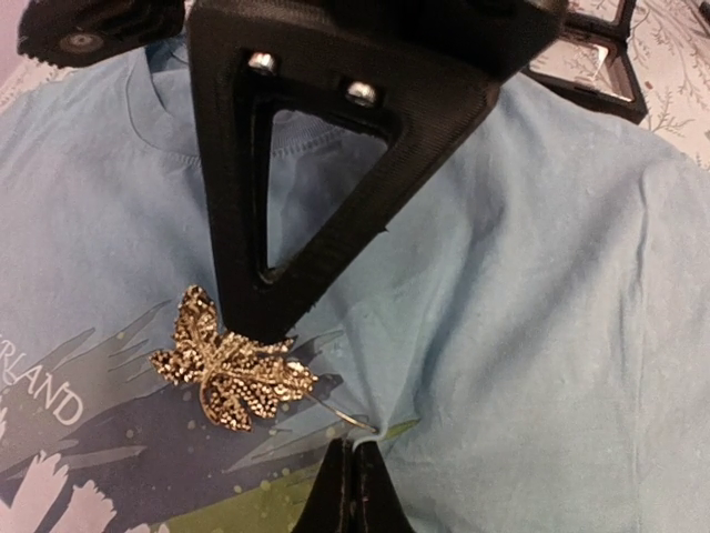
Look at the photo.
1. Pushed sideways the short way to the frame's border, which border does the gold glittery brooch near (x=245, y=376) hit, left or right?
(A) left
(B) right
(A)
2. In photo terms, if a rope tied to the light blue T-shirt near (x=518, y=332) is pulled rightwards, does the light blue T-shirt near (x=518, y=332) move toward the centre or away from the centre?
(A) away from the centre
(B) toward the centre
(A)
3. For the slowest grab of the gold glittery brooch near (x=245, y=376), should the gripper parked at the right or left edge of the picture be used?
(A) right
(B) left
(A)
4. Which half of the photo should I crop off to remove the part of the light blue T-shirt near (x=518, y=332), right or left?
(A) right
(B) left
(A)
